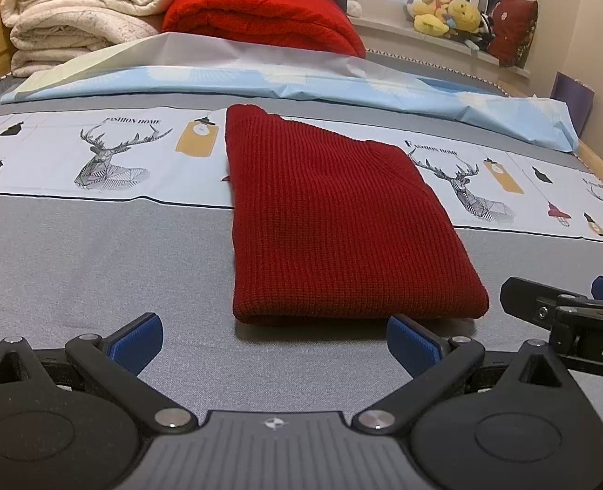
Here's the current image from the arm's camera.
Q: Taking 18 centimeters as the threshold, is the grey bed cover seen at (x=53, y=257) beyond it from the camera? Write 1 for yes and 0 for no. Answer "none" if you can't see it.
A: 1
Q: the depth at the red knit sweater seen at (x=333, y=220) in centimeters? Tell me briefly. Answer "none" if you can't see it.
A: From the lens, the red knit sweater seen at (x=333, y=220) is about 33.4 centimeters away.
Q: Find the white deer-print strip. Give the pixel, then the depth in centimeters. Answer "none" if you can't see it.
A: (x=101, y=150), 50.7 centimeters
